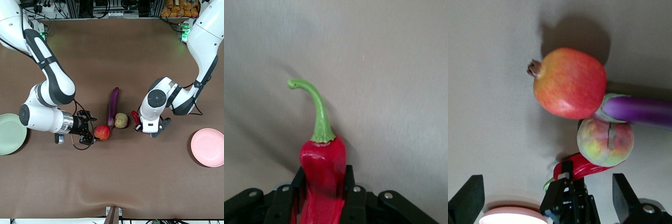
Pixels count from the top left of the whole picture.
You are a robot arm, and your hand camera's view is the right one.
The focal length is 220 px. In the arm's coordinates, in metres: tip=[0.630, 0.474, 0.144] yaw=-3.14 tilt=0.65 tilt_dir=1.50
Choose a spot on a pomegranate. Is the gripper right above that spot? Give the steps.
Pomegranate: pixel (569, 82)
Spot straight below the gripper: (554, 113)
Gap right in the image ≈ 0.014 m
Gap up in the image ≈ 0.031 m
Image right, in the arm's axes = (cos(yaw), sin(yaw)) = (cos(-3.14), sin(-3.14)) = (-1.000, -0.002)
Image up, in the arm's axes = (-sin(yaw), cos(yaw)) = (0.002, -1.000)
Move = gap right * image right + gap up * image up = 0.014 * (-1.000, -0.002) + 0.031 * (0.002, -1.000) = (-0.014, -0.031) m
New position = tip + move = (0.630, 0.474) + (-0.014, -0.031) = (0.616, 0.443) m
Length of the move = sqrt((-0.014)^2 + (-0.031)^2) = 0.034 m
Lined up (within 0.02 m)? 0.034 >= 0.02, so no
